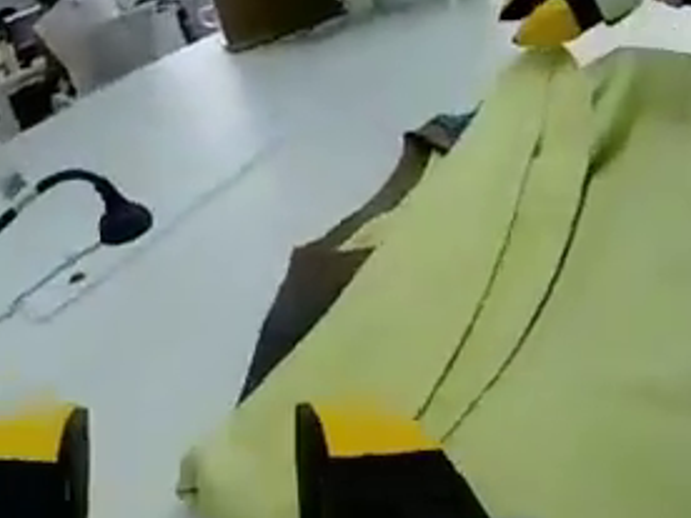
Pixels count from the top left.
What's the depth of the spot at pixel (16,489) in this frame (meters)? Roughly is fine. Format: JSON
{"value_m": 0.07}
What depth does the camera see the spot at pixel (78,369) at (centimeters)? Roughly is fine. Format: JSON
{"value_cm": 22}
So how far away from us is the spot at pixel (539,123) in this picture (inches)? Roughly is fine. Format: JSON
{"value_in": 11}
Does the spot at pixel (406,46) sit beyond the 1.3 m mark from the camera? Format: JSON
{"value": false}
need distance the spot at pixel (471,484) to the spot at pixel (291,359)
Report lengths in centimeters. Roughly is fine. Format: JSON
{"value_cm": 8}
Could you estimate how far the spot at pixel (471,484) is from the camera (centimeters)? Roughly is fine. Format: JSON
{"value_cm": 14}
